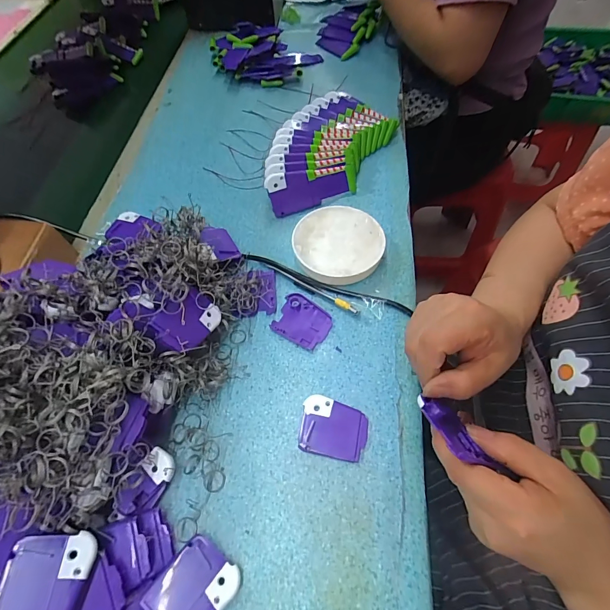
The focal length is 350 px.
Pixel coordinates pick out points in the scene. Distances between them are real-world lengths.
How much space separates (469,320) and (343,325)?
15.8cm

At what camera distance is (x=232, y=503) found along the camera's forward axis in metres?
0.306

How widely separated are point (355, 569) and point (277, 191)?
40.2cm

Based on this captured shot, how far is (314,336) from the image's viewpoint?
378mm

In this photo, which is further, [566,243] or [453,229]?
[453,229]

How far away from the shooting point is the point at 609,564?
214 millimetres

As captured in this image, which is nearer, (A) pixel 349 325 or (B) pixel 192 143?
(A) pixel 349 325

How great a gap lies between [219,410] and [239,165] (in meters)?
0.357

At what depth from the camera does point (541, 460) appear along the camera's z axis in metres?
0.231

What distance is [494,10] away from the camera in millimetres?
500

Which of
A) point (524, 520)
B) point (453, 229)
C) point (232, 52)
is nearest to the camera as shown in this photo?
point (524, 520)

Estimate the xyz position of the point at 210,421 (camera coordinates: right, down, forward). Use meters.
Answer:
(-0.092, 0.113, 0.340)

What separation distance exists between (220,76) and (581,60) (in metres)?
1.069

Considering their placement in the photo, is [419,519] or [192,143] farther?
[192,143]

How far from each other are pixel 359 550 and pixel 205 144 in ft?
1.815

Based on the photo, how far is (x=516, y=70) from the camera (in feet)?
2.147

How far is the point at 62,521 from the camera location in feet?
0.817

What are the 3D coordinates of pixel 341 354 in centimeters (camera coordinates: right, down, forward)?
(3.8, 5.2, 37.0)

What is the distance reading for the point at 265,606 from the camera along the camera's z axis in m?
0.269

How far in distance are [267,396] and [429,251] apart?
113.3 cm

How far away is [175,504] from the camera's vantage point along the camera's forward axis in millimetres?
307

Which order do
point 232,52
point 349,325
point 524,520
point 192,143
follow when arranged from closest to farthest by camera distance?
point 524,520 → point 349,325 → point 192,143 → point 232,52

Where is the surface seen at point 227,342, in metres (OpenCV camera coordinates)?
(-0.085, 0.040, 0.382)
